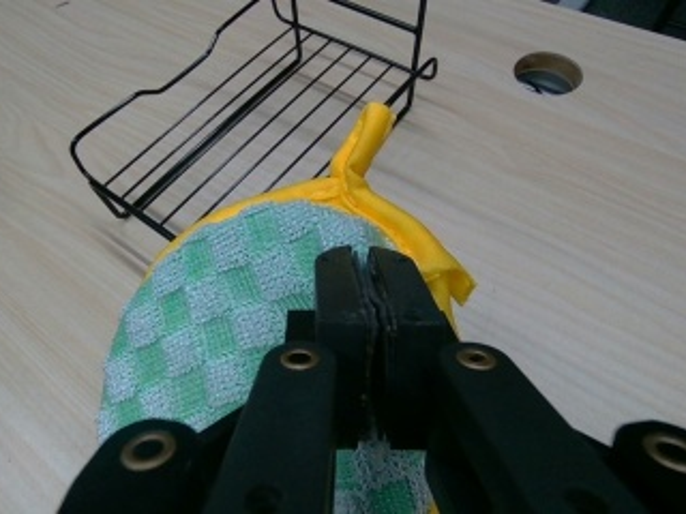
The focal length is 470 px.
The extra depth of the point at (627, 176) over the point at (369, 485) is 222 mm.
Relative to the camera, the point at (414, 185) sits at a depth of 314 mm.
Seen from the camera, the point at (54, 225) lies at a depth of 312 mm.
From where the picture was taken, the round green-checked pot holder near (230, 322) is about 125 mm away.
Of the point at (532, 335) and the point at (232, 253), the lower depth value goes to the point at (232, 253).
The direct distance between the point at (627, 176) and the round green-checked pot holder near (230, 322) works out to 290 mm.
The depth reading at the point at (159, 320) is 138 mm.
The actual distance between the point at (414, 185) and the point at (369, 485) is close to 247 mm.
